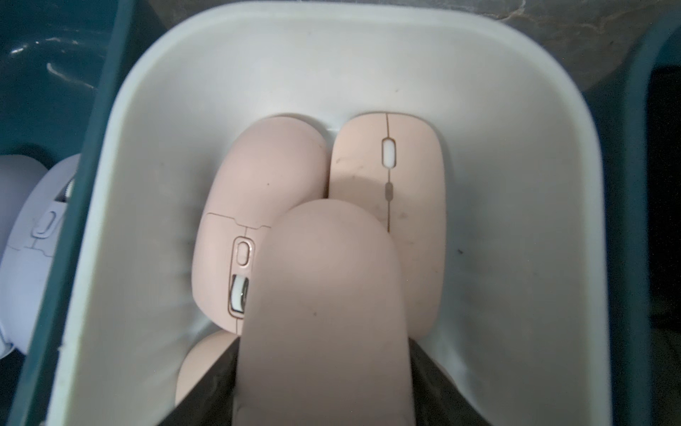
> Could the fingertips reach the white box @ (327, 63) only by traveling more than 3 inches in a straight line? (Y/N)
Y
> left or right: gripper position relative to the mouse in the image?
right
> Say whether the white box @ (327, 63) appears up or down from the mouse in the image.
up
